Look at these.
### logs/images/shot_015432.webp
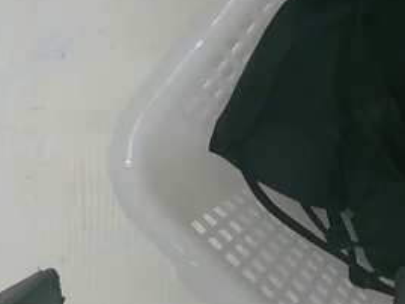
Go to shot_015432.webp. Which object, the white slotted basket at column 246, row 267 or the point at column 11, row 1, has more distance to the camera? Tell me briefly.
The point at column 11, row 1 is the more distant one.
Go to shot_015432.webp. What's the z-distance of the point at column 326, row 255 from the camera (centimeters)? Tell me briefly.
It's 31.4 cm away.
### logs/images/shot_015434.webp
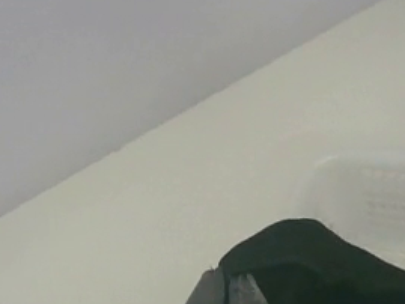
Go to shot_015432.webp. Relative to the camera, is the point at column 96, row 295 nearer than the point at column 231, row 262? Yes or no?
No.
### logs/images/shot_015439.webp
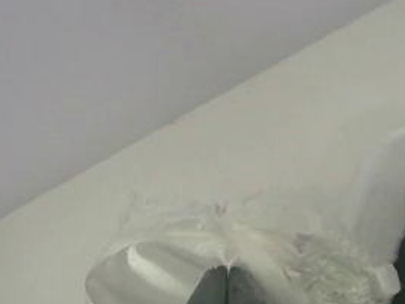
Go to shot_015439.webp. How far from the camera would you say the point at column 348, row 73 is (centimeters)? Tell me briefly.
About 65.6 cm from the camera.
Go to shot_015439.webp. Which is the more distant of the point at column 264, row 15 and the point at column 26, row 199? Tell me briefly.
The point at column 26, row 199 sits farther back.
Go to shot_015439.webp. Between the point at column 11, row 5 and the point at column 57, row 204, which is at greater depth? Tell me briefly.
The more distant is the point at column 57, row 204.
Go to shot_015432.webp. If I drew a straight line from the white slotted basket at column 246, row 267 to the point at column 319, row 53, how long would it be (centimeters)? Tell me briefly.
About 9.7 cm, straight-line.
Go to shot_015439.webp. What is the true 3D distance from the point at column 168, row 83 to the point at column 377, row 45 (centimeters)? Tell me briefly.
That's roughly 24.1 cm.
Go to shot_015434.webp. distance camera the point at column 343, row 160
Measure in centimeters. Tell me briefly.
Looks like 48.7 cm.
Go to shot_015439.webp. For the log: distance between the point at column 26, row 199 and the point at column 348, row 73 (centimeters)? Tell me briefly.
I'd say 43.5 cm.
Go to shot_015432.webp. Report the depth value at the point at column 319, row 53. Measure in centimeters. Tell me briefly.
Somewhere near 25.5 cm.
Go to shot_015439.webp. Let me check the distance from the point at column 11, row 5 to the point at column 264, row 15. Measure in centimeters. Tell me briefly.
26.3 cm or so.
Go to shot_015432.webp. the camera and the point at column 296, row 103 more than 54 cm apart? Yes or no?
No.
